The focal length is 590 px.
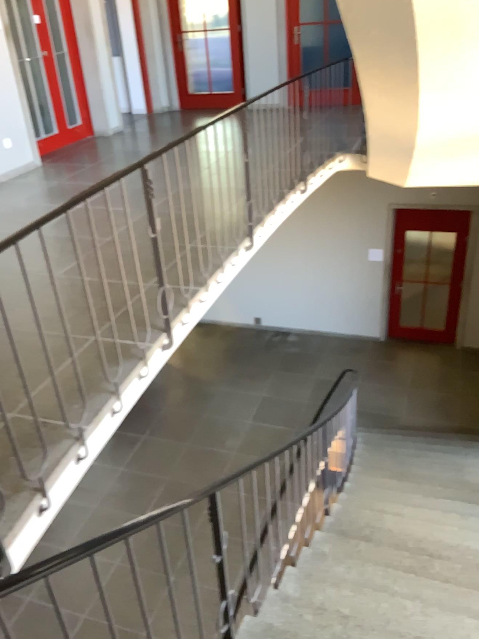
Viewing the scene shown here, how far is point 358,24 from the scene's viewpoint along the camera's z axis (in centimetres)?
281

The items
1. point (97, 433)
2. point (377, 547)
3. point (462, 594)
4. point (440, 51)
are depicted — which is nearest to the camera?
point (97, 433)

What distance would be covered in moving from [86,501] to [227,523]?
2.01 feet

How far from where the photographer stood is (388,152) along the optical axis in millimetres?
4613

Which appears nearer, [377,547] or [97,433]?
[97,433]

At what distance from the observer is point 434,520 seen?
14.4ft

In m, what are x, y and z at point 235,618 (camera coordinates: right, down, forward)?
(-0.02, 1.40, 2.74)

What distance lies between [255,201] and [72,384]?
2.07 metres

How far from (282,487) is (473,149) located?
2.79 m

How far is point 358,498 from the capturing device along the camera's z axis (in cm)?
468

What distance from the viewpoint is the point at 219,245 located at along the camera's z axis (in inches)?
156

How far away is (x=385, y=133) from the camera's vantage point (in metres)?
4.26

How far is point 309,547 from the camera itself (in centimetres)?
369

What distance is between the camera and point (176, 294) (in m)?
3.60

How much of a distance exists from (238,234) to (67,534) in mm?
2450

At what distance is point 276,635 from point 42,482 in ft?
4.41

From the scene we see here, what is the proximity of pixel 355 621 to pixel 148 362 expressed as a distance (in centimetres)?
163

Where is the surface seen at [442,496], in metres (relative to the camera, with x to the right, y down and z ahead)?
(1.71, 1.49, 4.94)

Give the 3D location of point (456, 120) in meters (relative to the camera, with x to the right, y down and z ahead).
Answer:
(1.39, -1.28, 3.75)

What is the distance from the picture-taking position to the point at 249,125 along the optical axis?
406 centimetres

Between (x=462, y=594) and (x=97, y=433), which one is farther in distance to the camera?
(x=462, y=594)

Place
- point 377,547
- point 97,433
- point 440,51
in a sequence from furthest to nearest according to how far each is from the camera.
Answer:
1. point 377,547
2. point 440,51
3. point 97,433
